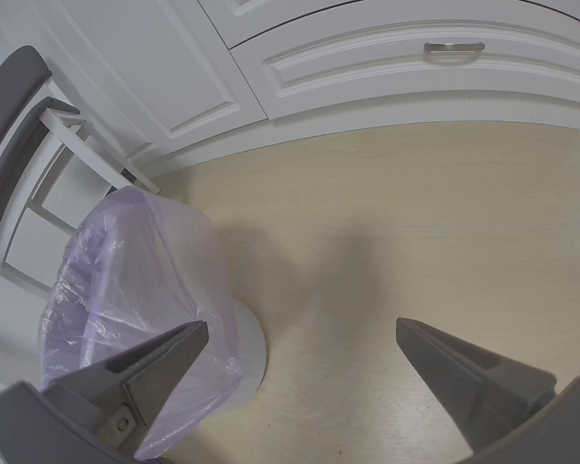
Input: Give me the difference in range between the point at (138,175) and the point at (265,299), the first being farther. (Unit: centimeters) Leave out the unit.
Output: 31.3
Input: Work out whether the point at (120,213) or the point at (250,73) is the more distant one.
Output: point at (250,73)
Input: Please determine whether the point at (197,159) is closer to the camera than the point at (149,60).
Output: no
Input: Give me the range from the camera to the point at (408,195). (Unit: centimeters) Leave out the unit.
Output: 30.1
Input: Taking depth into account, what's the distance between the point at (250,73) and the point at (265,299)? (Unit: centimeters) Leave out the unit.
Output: 43.4
